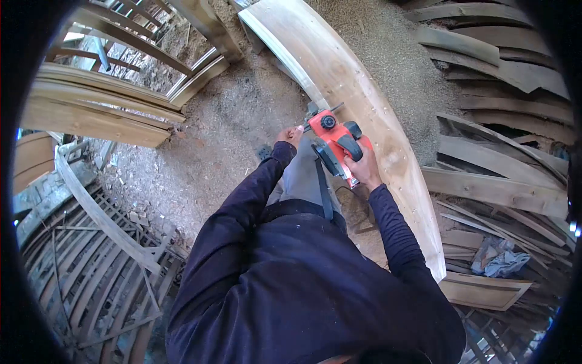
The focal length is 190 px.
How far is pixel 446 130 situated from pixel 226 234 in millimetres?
1822

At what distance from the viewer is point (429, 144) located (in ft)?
4.002

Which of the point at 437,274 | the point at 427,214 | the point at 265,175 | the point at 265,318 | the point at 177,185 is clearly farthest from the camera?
the point at 177,185

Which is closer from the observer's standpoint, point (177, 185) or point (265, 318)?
point (265, 318)

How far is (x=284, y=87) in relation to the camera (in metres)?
1.145

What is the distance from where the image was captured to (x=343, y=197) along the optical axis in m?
1.524

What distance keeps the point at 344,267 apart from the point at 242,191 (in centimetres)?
26.9

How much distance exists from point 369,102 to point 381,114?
6.0cm

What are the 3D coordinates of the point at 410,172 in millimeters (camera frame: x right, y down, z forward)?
(438, -66, 629)

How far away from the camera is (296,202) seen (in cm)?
56.3

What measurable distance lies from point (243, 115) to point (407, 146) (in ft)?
3.509

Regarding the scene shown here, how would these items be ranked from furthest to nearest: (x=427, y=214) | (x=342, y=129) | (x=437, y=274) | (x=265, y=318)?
(x=437, y=274), (x=427, y=214), (x=342, y=129), (x=265, y=318)

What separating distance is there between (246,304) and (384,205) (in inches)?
15.12

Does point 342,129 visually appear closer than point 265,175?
No

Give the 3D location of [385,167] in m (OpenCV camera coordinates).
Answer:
(0.315, -0.078, 0.619)

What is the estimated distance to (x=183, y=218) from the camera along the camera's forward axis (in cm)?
149.6

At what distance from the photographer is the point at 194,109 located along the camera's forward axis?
43.55 inches

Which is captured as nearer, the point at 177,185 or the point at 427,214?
the point at 427,214

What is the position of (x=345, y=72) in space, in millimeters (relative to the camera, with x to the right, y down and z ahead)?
(160, -392, 527)

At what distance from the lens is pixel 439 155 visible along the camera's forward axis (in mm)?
1263

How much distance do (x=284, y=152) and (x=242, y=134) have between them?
0.884 metres

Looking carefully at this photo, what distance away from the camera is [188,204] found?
143.7 cm

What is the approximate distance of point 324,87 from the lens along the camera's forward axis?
544mm
